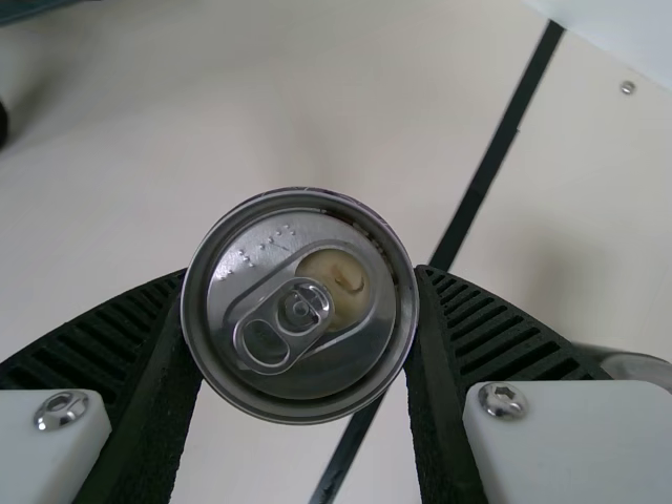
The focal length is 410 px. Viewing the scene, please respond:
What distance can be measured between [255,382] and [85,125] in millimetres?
334

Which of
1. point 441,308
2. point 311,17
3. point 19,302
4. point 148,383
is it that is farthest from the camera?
point 311,17

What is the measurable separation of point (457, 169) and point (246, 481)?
0.314m

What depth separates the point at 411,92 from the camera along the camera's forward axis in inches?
14.46

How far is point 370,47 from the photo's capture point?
1.204ft

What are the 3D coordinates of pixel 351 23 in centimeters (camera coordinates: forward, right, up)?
(36.7, 1.3, 20.4)

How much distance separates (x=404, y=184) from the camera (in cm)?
35.9

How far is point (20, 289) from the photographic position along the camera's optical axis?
1.047 feet

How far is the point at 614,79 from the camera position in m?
0.391

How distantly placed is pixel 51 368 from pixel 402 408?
307 millimetres

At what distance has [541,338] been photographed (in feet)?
0.264

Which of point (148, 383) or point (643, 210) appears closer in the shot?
point (148, 383)

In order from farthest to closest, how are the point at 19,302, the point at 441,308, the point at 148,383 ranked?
the point at 19,302 > the point at 441,308 > the point at 148,383

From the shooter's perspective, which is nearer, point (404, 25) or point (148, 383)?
point (148, 383)

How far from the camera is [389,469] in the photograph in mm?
337

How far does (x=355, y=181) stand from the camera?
355 millimetres

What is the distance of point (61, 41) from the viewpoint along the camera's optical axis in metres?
0.339

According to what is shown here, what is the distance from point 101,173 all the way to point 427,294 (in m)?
0.325

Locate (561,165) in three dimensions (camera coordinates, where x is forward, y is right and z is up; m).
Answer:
(0.377, 0.207, 0.079)

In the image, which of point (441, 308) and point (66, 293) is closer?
point (441, 308)

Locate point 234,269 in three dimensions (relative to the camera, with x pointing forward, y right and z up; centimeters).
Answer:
(9.5, -2.4, -0.4)

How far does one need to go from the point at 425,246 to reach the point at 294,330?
0.280 m

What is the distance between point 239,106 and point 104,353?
0.308 meters
